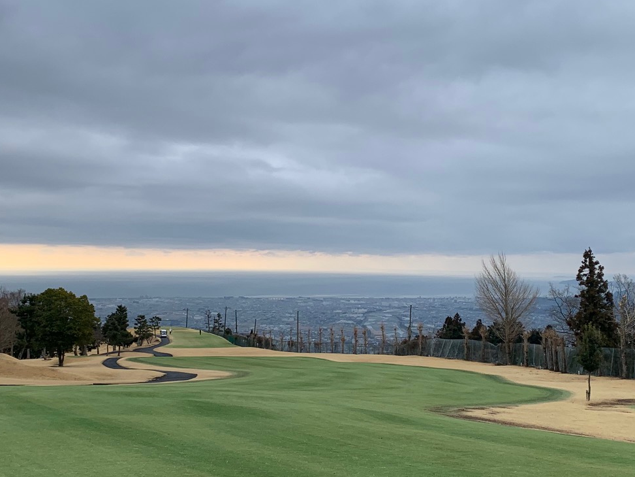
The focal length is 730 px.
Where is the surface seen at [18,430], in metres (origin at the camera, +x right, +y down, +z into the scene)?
(-6.57, 4.23, 16.34)

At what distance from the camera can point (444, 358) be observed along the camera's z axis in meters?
73.8

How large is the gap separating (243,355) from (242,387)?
35.7 meters

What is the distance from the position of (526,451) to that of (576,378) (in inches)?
1615

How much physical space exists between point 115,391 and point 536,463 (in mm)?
17904

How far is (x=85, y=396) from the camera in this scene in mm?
23160

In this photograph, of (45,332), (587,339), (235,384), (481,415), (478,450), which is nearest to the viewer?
(478,450)

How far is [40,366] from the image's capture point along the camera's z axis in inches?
1853

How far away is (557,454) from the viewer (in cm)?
1466

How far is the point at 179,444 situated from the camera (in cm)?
1438

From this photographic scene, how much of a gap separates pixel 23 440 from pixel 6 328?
2819 inches

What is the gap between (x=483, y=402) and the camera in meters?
32.1

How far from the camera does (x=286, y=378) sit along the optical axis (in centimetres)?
4176

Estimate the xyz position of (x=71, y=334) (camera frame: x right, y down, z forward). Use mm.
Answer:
(-21619, 8522, 65006)

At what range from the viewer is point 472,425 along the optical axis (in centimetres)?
2047

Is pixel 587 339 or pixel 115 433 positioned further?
pixel 587 339

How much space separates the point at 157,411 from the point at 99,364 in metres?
42.0

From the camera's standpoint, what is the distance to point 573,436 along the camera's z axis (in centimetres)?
1886

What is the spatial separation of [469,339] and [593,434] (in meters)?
58.3

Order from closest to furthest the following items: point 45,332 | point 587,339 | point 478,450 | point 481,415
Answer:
1. point 478,450
2. point 481,415
3. point 587,339
4. point 45,332

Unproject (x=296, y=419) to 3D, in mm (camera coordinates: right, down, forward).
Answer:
(-503, 4460, 18153)

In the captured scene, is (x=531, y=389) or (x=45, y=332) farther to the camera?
(x=45, y=332)

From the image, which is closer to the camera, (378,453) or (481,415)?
(378,453)
